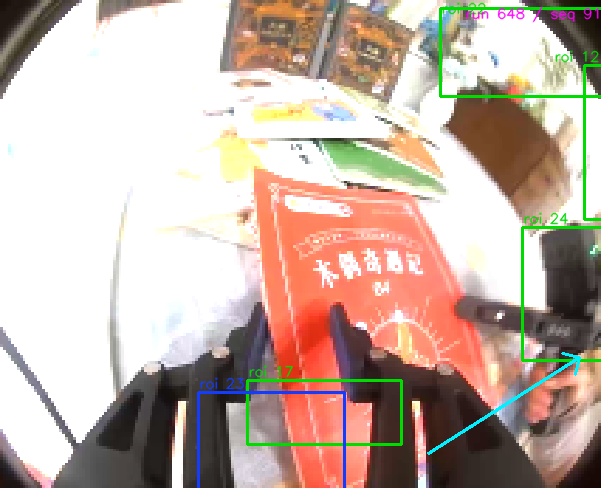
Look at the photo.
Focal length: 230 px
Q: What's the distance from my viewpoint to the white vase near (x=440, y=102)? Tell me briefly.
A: Estimated at 433 mm.
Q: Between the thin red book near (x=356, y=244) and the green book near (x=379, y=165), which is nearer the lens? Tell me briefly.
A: The thin red book, I think.
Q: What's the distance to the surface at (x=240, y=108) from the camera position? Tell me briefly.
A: 230 mm from the camera.
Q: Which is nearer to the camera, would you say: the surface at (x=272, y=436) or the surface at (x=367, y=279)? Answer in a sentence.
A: The surface at (x=272, y=436) is the nearer one.
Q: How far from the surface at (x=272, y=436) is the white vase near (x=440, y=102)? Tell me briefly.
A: Straight line: 716 mm.
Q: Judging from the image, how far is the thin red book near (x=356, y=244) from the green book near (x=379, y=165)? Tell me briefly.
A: Approximately 124 mm.
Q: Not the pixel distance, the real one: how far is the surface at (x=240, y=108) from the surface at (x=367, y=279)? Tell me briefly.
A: Somewhere around 235 mm.
